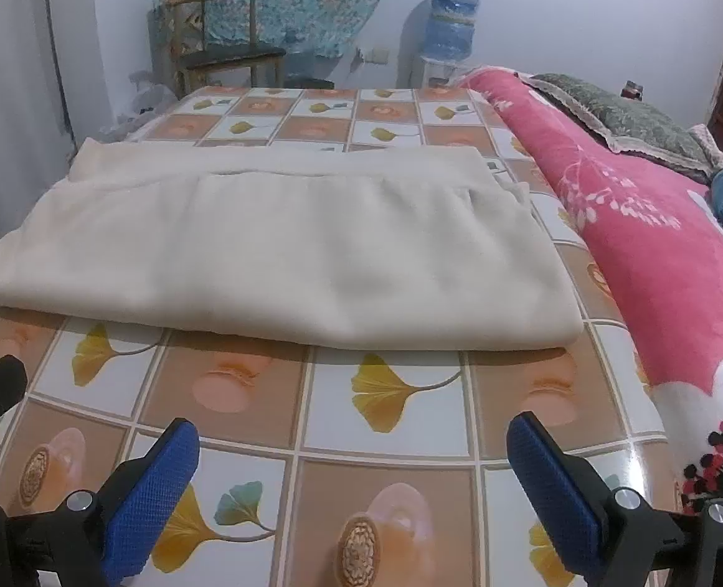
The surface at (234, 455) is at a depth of 7.6in.
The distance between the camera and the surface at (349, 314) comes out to 9.6in.
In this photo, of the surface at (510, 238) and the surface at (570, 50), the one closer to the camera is the surface at (510, 238).
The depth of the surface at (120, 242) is 10.6in.
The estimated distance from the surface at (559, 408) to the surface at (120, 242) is 13.6in.
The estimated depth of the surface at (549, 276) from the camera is 10.4in.
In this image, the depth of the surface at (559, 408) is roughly 8.3in.
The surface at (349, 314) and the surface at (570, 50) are 93.3in apart.
